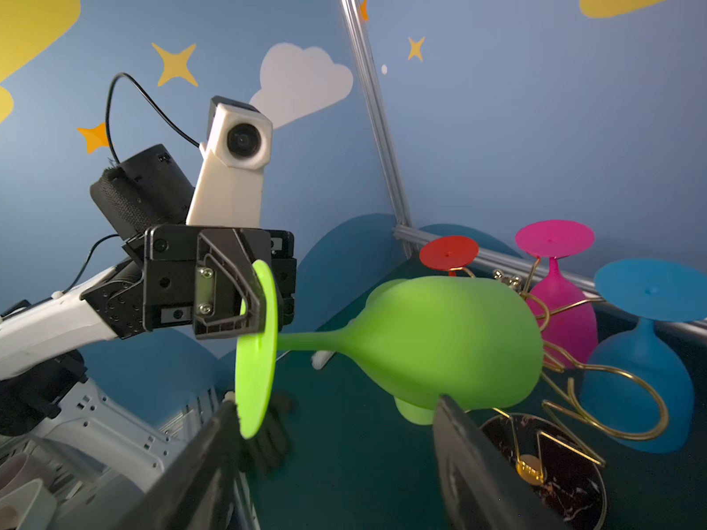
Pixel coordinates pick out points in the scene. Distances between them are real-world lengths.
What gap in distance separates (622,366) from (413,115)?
2.105 feet

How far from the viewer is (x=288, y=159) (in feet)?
2.469

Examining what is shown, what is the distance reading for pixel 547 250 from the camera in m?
0.364

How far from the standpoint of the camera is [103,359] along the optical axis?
2.136ft

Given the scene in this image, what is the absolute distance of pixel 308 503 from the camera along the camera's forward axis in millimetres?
524

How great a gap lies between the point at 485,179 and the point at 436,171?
141 mm

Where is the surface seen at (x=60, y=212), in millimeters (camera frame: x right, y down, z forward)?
(-576, -96, 534)

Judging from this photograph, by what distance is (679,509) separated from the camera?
0.408 m

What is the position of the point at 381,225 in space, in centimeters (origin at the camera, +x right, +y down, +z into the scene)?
(8.9, -12.6, 97.8)

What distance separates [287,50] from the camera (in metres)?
0.676

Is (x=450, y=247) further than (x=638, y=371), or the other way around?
(x=450, y=247)

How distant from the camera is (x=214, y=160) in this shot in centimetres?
17.9

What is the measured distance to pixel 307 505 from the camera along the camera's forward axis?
52.2cm

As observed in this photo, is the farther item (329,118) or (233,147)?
(329,118)

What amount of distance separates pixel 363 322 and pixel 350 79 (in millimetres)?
791

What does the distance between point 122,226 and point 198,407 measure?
66.7 cm

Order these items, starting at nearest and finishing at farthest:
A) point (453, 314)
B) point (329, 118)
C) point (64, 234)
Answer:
1. point (453, 314)
2. point (64, 234)
3. point (329, 118)
